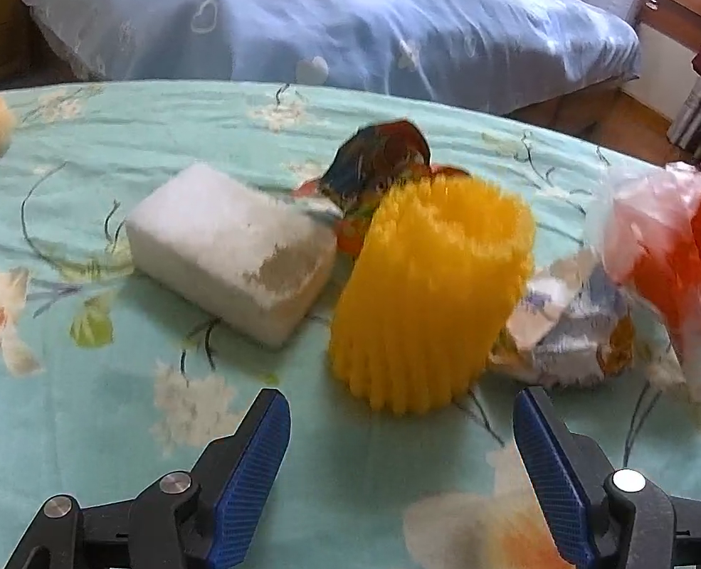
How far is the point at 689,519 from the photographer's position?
2.30 inches

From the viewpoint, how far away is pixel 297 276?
0.168 metres

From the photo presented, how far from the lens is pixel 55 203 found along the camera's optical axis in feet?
0.710

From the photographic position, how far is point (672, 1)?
1.588 meters

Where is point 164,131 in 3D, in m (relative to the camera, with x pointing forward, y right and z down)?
(0.273, -0.129, -0.103)

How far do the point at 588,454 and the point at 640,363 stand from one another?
0.465 ft

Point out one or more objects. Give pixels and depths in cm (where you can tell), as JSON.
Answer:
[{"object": "orange-and-clear plastic bag", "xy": [673, 259]}, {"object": "dark snack wrapper", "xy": [378, 166], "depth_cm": 17.8}, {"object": "white foam block", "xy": [232, 259], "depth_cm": 16.5}, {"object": "crumpled printed wrapper", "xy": [573, 337], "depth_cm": 15.6}, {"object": "yellow foam sleeve", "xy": [431, 294], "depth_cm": 12.1}, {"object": "desk", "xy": [40, 437], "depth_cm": 13.2}]

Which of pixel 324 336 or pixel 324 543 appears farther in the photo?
pixel 324 336

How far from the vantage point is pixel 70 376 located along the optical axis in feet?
0.496

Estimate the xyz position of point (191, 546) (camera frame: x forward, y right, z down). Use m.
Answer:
(0.065, -0.030, 0.046)

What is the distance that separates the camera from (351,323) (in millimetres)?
143

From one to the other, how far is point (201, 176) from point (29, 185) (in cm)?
14.3

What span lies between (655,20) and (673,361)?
104.76 inches

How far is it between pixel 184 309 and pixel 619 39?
1.572 meters

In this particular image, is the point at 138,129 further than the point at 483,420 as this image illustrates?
Yes

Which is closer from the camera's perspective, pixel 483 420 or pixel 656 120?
pixel 483 420

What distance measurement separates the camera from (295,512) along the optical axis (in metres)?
0.131

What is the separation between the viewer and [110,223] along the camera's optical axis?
8.25 inches
